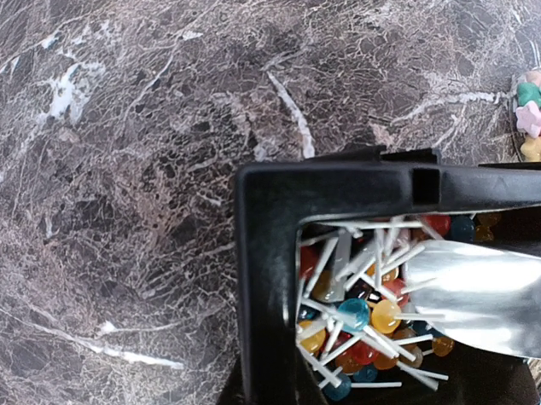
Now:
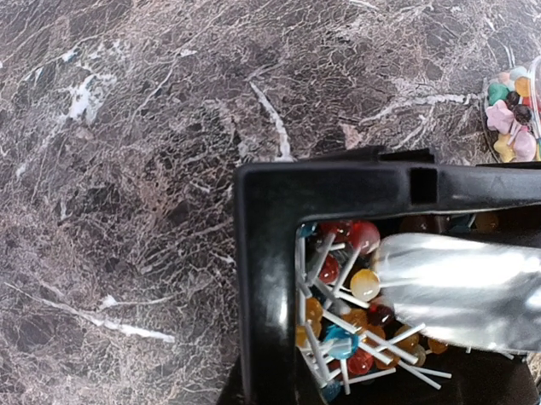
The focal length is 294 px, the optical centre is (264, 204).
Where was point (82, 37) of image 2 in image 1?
[64, 18]
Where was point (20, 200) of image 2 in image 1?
[0, 215]
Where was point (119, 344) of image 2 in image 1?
[122, 371]
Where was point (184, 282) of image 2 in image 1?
[193, 307]
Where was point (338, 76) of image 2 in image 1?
[368, 68]
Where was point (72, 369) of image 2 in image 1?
[73, 395]
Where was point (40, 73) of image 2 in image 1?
[16, 64]
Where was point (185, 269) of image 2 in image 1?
[193, 293]
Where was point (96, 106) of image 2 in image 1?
[82, 101]
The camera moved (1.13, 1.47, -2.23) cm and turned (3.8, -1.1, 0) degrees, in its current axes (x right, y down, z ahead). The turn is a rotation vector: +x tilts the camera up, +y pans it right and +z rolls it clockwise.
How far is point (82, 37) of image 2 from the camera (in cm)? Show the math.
Same point in image 1: (64, 18)
Lens distortion: too large to triangulate
Depth ≈ 13.3 cm
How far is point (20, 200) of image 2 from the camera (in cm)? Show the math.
Same point in image 1: (0, 215)
Lens distortion: too large to triangulate
Depth ≈ 13.1 cm
